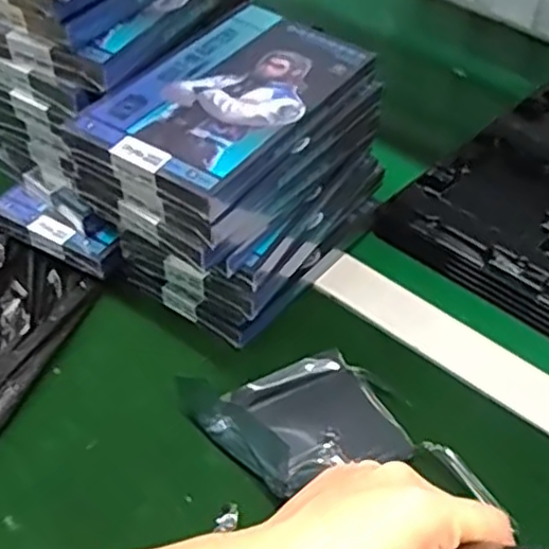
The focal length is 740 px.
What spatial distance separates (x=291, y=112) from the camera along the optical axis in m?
0.416

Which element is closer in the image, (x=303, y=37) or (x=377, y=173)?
(x=303, y=37)

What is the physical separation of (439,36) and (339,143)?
508mm

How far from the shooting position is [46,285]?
50.0 centimetres

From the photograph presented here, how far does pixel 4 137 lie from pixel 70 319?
0.411 ft

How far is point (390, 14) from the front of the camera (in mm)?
893

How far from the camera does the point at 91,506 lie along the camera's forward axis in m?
0.386

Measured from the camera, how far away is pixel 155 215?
0.402m

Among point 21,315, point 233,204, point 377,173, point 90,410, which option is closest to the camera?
point 233,204

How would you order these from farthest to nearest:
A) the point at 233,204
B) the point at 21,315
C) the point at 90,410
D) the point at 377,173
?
the point at 377,173 > the point at 21,315 > the point at 90,410 > the point at 233,204

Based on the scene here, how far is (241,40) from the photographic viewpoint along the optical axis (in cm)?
46.9

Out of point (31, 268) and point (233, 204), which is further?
point (31, 268)

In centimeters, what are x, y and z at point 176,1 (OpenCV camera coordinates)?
(-5.8, -16.0, 47.1)

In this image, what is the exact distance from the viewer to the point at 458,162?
57.2cm

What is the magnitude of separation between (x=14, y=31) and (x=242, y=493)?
282 millimetres

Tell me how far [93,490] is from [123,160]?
174 mm

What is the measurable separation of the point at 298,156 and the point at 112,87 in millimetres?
107

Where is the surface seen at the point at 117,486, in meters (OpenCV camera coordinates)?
(-0.086, 0.116, 0.394)

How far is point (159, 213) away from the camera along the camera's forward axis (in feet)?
1.305

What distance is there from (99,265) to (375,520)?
0.915 ft

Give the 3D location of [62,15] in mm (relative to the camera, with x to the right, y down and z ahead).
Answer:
(-108, -130, 406)

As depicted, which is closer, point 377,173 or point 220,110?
point 220,110

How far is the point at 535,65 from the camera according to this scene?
2.797 feet
